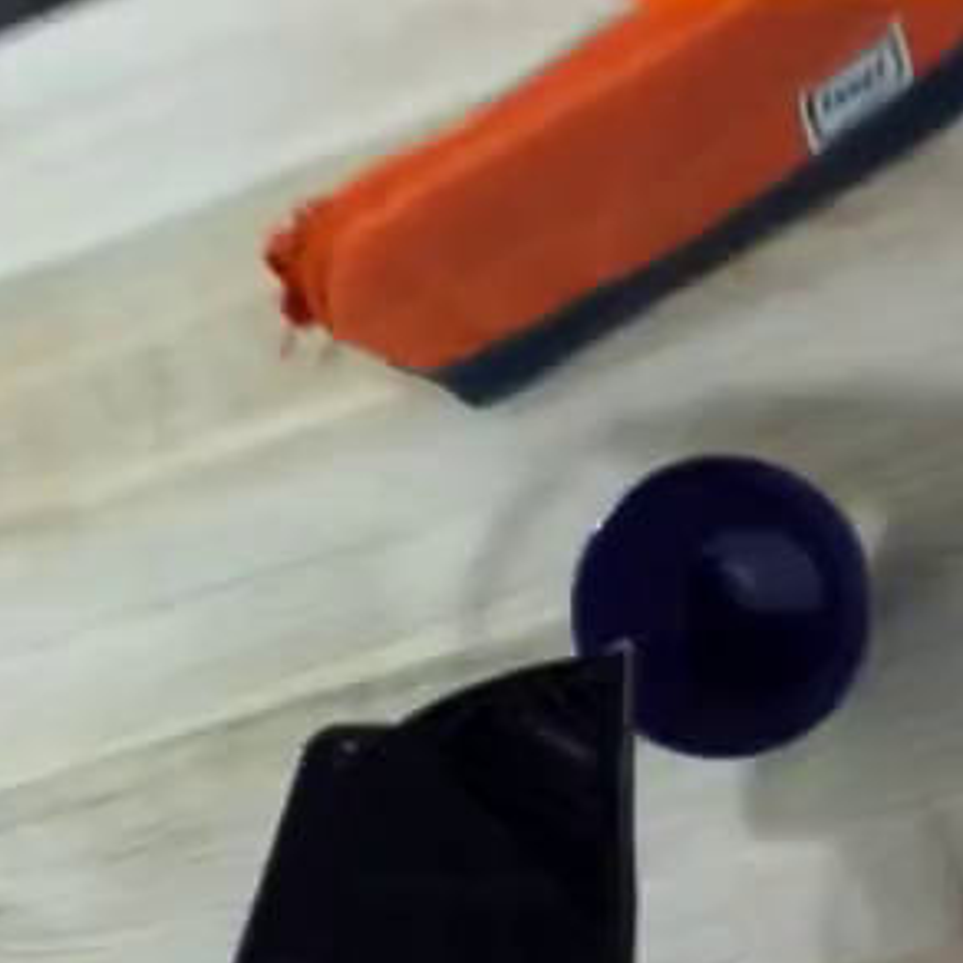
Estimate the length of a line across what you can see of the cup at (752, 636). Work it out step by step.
Physical span ≈ 7.5 cm
Endpoints: (639, 486), (818, 723)
Span in the image = √((818 - 639)² + (723 - 486)²) = 297 px
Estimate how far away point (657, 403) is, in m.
0.412
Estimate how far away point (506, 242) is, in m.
0.352
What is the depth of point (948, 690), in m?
0.393
